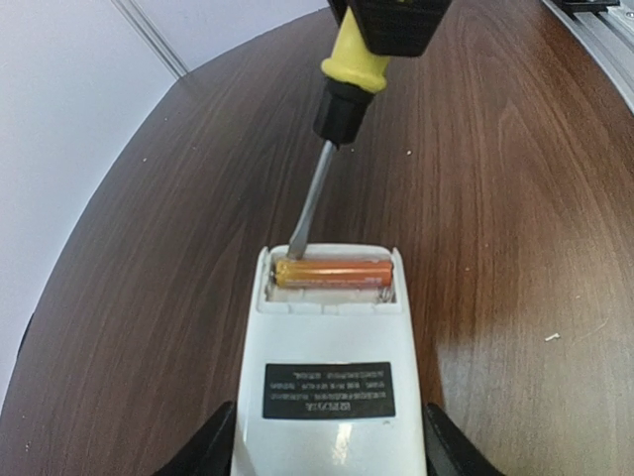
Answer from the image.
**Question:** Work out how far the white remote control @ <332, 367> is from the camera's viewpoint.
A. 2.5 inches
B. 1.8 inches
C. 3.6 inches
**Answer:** C. 3.6 inches

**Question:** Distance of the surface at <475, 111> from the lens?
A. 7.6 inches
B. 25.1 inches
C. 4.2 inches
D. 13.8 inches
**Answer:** A. 7.6 inches

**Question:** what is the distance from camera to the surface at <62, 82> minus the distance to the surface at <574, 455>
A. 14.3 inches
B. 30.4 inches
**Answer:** A. 14.3 inches

